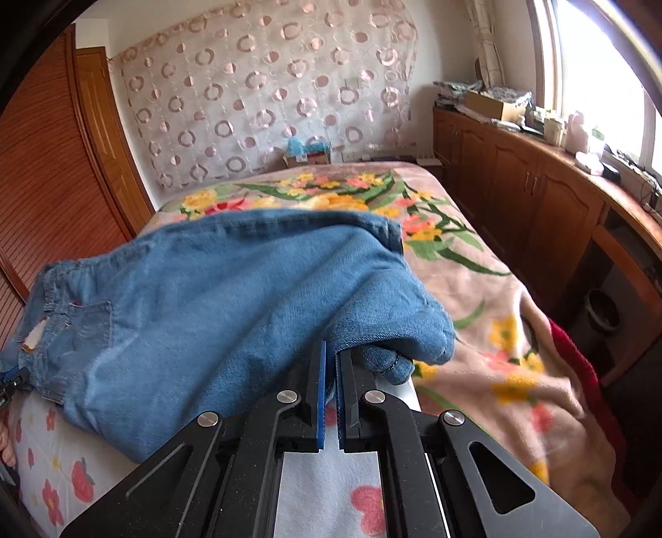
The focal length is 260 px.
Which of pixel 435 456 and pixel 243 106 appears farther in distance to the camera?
pixel 243 106

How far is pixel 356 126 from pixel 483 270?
56.64 inches

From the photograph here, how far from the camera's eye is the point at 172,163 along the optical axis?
5.286ft

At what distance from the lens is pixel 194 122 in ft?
4.675

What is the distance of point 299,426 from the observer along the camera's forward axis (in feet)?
0.228

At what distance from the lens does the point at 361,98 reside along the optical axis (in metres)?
1.420

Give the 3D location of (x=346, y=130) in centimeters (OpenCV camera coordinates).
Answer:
(12.4, -107.2, 158.5)

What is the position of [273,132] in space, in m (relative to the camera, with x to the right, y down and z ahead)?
(-0.391, -1.066, 1.582)

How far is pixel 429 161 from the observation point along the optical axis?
161.4cm

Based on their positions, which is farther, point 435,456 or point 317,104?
point 317,104

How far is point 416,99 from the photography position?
55.12 inches

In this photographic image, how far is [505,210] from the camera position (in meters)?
1.045

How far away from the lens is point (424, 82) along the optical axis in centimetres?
130.8

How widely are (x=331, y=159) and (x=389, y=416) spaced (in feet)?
6.123

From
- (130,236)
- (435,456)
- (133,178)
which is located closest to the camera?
(435,456)

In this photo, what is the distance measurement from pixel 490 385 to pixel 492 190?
1150 millimetres

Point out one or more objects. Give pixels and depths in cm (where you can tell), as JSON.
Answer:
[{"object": "floral blanket", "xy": [497, 331], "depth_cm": 47.5}, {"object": "jeans", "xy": [232, 298]}, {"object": "bin", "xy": [604, 315]}]

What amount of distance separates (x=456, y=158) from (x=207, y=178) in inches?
71.27
